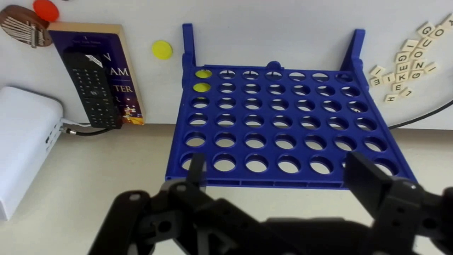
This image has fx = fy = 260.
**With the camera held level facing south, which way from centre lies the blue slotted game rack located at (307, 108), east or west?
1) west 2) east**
1) west

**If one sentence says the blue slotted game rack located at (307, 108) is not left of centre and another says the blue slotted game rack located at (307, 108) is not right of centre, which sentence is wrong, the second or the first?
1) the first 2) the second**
2) the second

